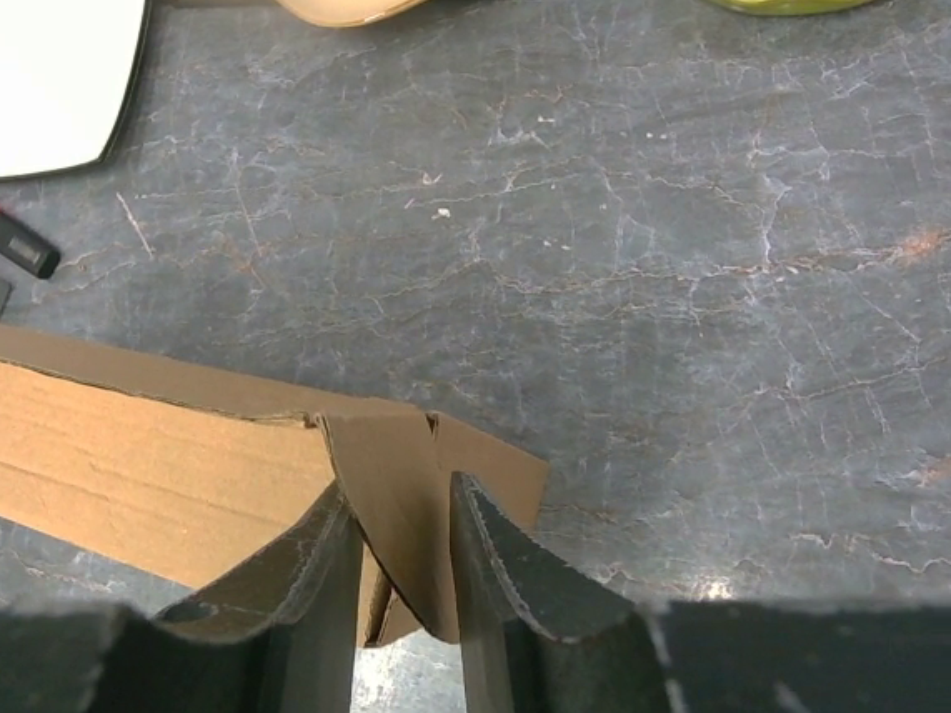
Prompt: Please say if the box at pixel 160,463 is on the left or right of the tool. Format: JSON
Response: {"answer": "left"}

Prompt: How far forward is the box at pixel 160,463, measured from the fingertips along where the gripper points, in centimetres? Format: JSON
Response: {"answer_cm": 2.4}

